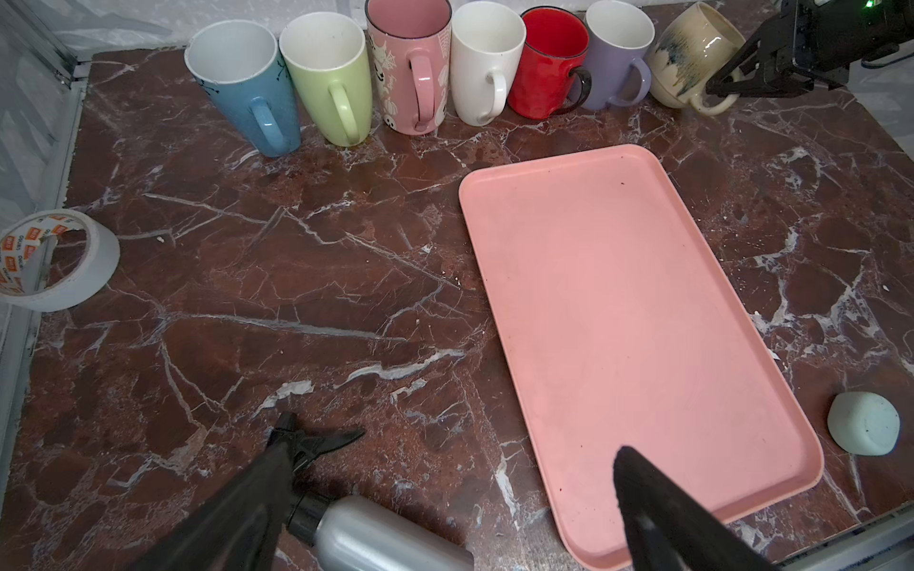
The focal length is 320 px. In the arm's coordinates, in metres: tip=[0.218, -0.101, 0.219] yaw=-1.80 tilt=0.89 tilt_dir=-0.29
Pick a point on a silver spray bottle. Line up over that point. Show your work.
Silver spray bottle: at (376, 534)
Spot straight below the gripper: (434, 448)
Error right in the image ≈ -0.042 m
Error up in the image ≈ -0.053 m
Image right, in the arm's axes = (cos(yaw), sin(yaw)) = (cos(-1.80), sin(-1.80)) = (-0.227, -0.974)
Image up, in the arm's axes = (-sin(yaw), cos(yaw)) = (0.974, -0.227)
Move = error right × image right + error up × image up = -0.042 × (-0.227, -0.974) + (-0.053) × (0.974, -0.227) = (-0.042, 0.053) m
New position = tip + move = (0.218, -0.101) + (-0.042, 0.053) = (0.176, -0.048) m
Length of the move = √((-0.042)² + 0.053²) = 0.068 m
Lined up already (within 0.02 m)? 0.068 ≥ 0.02, so no
